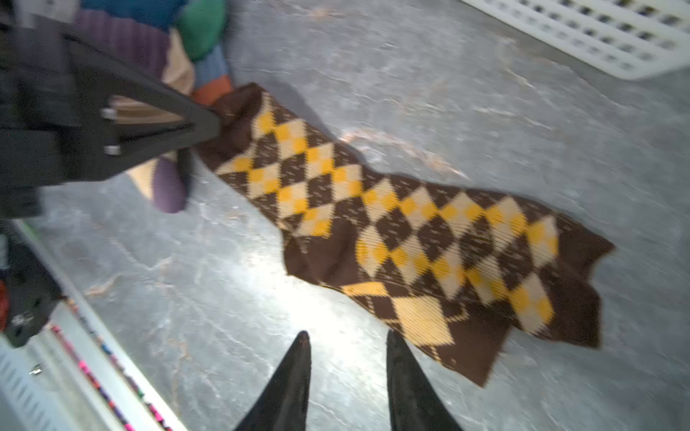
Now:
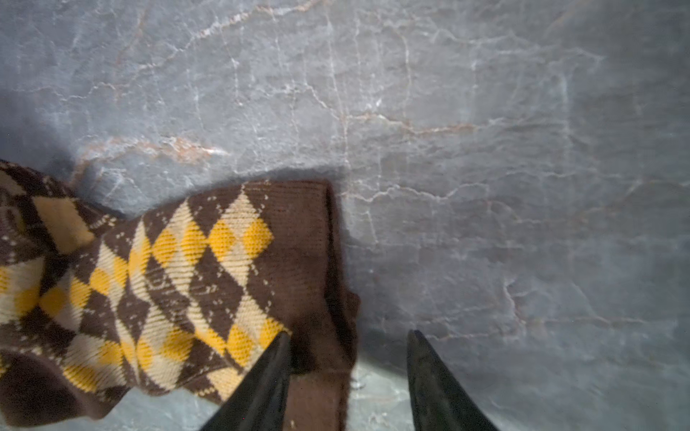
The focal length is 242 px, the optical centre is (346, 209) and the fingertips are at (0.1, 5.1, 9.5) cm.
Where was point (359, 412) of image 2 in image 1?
[499, 363]
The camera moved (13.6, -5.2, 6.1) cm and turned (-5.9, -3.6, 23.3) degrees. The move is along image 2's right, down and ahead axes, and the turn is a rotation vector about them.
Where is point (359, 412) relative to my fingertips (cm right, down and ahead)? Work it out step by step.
Match in image 1: (499, 363)
Lens distortion: small
Without the rotation = (499, 363) rotated by (5.9, 3.6, -23.3) degrees = (558, 263)
Disparity in x = 558 − 359 = 199 px
Pixels from centre = 558 − 346 = 212 px
Depth = (focal length × move right − pixels from centre × move ahead) ÷ disparity = (242 × 13.6 − 212 × 6.1) ÷ 199 = (3291.2 − 1293.2) ÷ 199 = 1998 ÷ 199 = 10.0 cm
Right of the camera ≈ 0.5 cm
Down from the camera ≈ 7.8 cm
From the fingertips = (right, down, depth) − fingertips = (0.5, 7.8, 10.0) − (0.1, 5.1, 9.5) = (0.4, 2.7, 0.5) cm
Between the fingers? no
